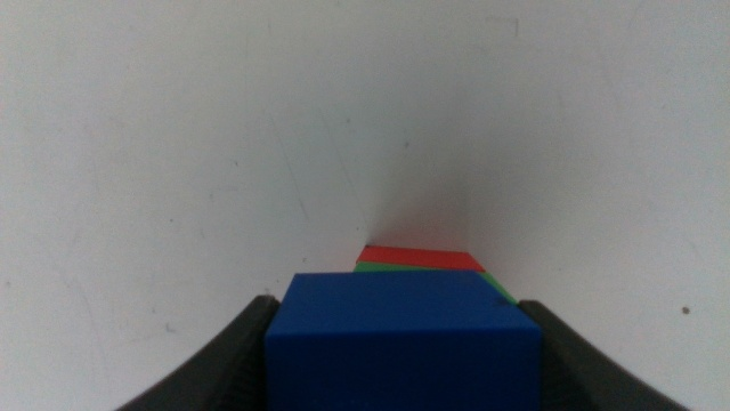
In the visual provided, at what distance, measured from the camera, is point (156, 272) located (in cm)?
24.5

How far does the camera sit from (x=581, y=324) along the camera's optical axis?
0.795 feet

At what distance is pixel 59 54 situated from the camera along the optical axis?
24.6cm

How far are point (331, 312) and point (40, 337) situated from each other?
19.7 centimetres

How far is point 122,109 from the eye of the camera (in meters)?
0.245

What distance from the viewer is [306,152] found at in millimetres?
245

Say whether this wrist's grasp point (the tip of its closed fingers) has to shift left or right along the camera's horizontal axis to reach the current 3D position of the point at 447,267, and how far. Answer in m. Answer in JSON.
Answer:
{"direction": "right", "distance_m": 0.032}

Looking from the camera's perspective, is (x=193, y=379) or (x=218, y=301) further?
(x=218, y=301)

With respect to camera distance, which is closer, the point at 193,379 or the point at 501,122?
the point at 193,379

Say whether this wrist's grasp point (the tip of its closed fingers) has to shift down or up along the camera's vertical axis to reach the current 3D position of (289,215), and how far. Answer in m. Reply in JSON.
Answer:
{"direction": "up", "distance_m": 0.029}

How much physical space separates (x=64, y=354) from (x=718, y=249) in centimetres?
31.1

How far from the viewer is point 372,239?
244 millimetres

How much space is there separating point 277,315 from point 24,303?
19.4cm

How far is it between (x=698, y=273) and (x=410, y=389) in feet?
0.670

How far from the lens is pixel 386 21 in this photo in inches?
9.66

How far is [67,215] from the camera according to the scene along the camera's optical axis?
24.5cm

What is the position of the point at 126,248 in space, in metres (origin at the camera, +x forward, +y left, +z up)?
(0.245, 0.109, -0.019)

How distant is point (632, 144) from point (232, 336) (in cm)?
21.7

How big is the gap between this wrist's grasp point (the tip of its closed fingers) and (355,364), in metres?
0.018

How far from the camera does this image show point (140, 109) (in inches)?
9.66

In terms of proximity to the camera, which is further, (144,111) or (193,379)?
(144,111)

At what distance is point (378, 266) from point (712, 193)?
0.163 m

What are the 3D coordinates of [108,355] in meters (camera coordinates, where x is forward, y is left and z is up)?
(0.245, 0.117, -0.070)

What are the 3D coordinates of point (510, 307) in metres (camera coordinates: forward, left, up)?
(0.117, -0.035, -0.023)

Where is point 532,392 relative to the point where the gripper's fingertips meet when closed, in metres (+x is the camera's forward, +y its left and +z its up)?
(-0.018, -0.027, -0.004)
